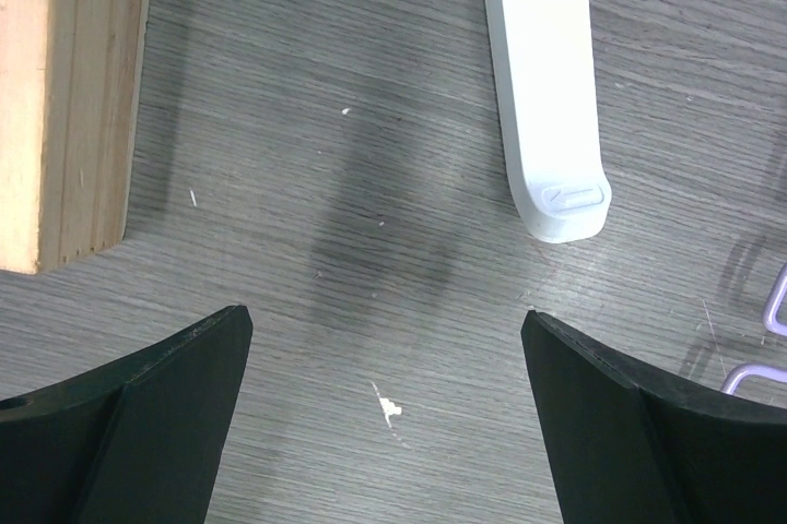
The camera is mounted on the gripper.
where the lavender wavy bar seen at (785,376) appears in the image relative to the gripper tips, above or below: below
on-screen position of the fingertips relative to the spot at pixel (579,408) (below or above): above
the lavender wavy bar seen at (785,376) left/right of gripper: right
